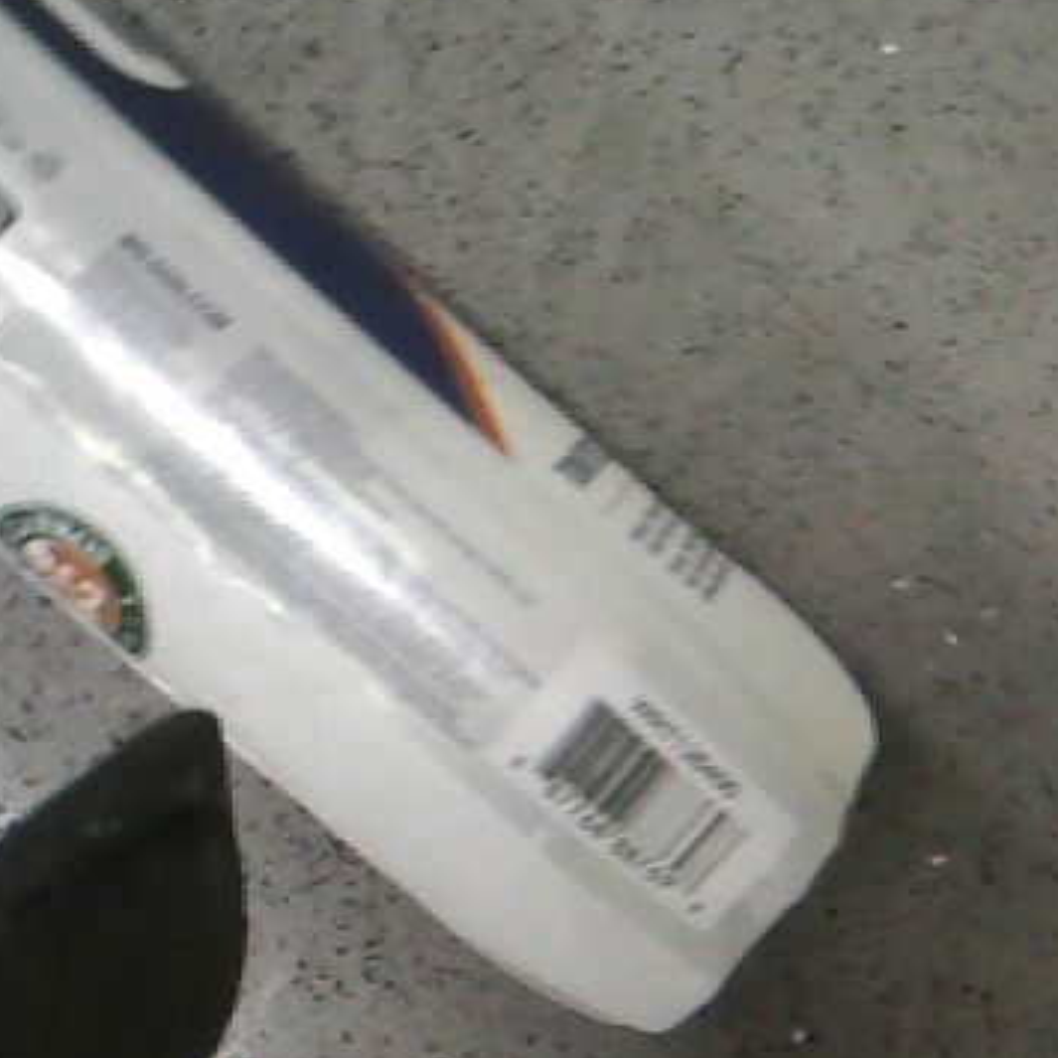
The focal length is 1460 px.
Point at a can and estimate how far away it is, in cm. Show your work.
Position in the image: (201, 409)
Edges: (92, 629), (411, 271)
Apparent span = √((411 − 92)² + (629 − 271)²) = 480 px
True span ≈ 7.3 cm
Distance from the camera = focal length × true span ÷ apparent span = 1460 × 7.3 ÷ 480 = 22.2 cm
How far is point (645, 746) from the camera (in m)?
0.215
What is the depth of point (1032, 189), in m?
0.335
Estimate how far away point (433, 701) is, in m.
0.210
